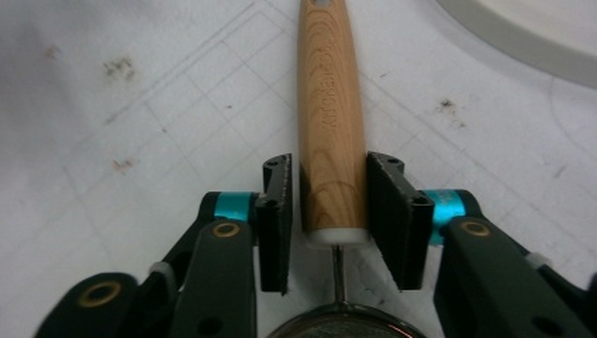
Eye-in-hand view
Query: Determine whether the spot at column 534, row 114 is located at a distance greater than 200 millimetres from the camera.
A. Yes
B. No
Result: B
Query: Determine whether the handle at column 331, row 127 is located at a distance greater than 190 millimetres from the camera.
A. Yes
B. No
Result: B
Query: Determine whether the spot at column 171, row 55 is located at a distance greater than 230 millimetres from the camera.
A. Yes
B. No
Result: B
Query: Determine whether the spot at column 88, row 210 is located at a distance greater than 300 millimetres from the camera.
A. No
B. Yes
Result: A
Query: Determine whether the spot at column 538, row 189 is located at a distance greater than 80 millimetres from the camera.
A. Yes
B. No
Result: A
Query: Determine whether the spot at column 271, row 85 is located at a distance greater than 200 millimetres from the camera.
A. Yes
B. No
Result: B
